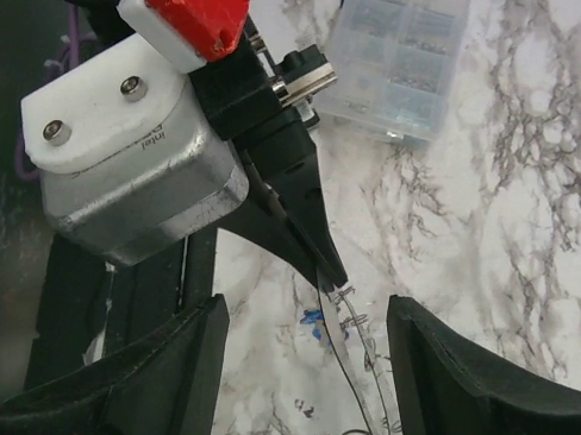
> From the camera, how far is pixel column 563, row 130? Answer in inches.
19.8
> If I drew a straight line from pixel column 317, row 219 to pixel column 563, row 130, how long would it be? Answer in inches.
16.8
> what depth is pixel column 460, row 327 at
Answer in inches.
16.7
